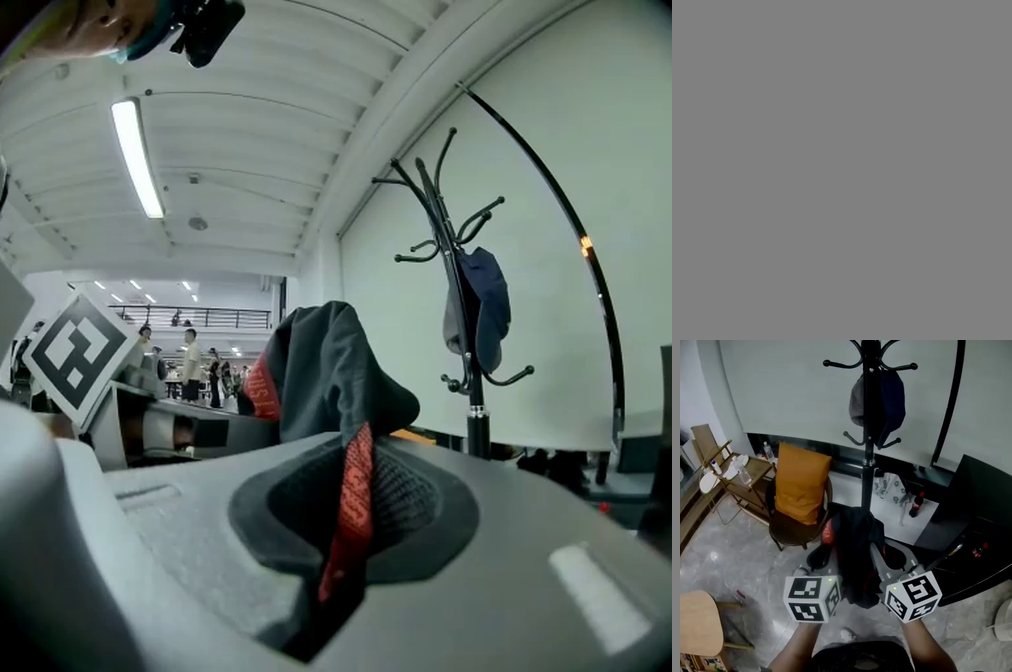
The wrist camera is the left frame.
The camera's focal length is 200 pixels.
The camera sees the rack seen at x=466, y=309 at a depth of 14.7 in.
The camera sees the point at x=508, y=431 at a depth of 21.0 in.
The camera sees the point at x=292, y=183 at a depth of 68.4 in.
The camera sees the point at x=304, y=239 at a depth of 96.0 in.
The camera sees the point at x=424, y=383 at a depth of 37.8 in.
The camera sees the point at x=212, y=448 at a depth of 4.4 in.
